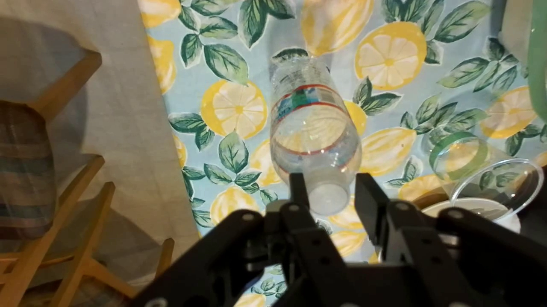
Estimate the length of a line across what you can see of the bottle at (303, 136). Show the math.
Real size ≈ 5.9 cm
Edge pixels: (270, 136), (358, 136)
Apparent size = 358 − 270 = 88 px
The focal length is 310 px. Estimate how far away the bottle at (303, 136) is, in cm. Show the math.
Depth = focal length × real size / apparent size = 310 × 5.9 / 88 = 20.8 cm
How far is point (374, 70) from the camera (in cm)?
34.8
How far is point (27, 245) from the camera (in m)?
0.854
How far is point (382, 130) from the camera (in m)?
0.396
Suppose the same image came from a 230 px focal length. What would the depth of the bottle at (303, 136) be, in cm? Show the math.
Depth = focal length × real size / apparent size = 230 × 5.9 / 88 = 15.4 cm
